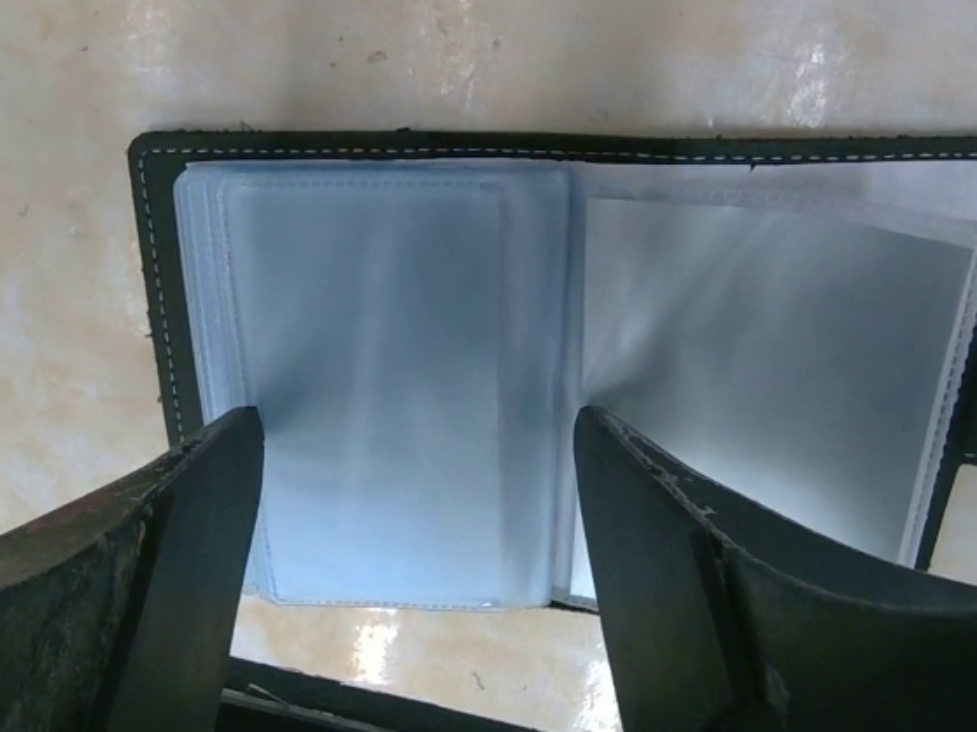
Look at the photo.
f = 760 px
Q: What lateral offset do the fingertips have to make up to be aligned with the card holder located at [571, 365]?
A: 2.9 centimeters to the right, approximately.
